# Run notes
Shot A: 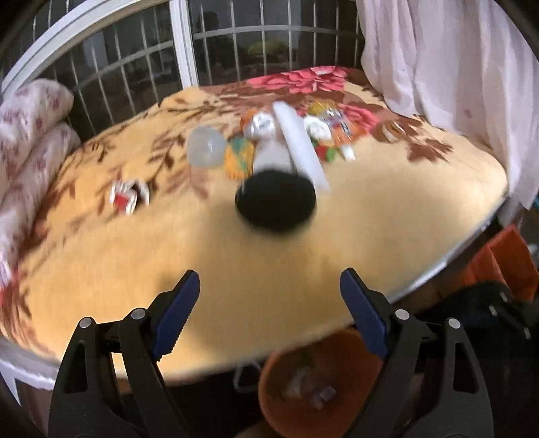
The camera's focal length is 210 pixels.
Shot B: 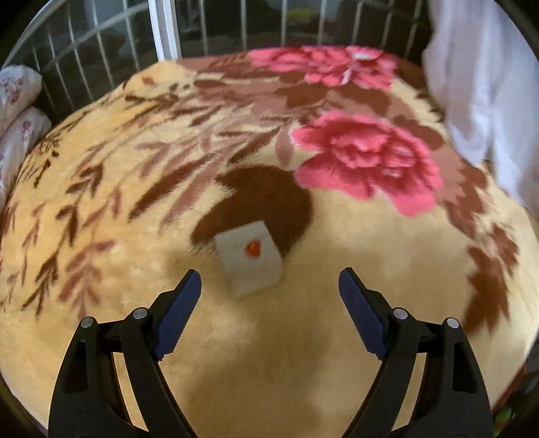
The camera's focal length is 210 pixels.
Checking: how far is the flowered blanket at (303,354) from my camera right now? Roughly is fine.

4 in

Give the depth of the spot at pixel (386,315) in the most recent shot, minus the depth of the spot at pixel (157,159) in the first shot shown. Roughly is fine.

-9 in

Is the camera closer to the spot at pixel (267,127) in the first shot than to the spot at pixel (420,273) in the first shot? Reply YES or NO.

NO

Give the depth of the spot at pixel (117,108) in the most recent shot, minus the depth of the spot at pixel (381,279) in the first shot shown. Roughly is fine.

5 in

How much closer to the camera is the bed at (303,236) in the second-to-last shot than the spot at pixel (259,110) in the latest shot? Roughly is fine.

3 in

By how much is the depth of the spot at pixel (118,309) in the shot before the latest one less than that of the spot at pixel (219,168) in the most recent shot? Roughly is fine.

2 in

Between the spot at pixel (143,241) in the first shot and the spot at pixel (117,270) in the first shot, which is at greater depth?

The spot at pixel (143,241) in the first shot

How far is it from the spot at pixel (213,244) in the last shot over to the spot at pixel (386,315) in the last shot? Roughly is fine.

5 in

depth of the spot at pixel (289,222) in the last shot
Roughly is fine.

7 in

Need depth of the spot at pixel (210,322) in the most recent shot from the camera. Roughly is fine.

5 in

